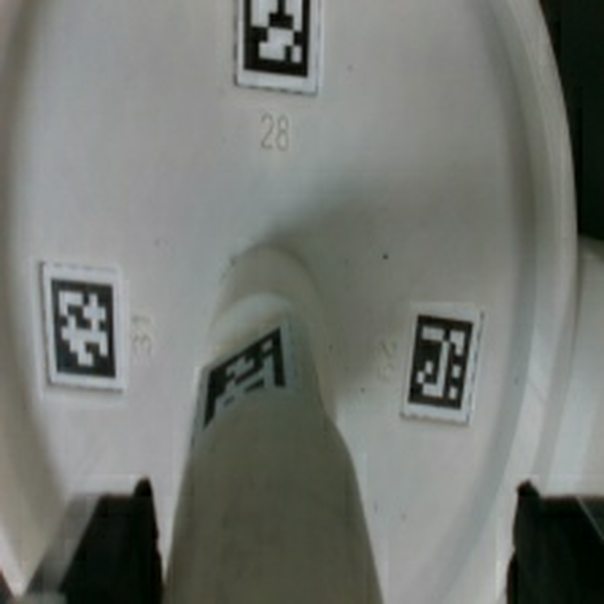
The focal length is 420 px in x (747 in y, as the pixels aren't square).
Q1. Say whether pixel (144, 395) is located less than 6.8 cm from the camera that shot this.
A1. no

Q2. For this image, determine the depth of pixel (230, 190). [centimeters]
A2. 14.1

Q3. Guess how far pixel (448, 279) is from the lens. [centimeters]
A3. 15.0

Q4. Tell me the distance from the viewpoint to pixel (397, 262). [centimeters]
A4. 14.9

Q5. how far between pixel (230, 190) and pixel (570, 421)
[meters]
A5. 0.124

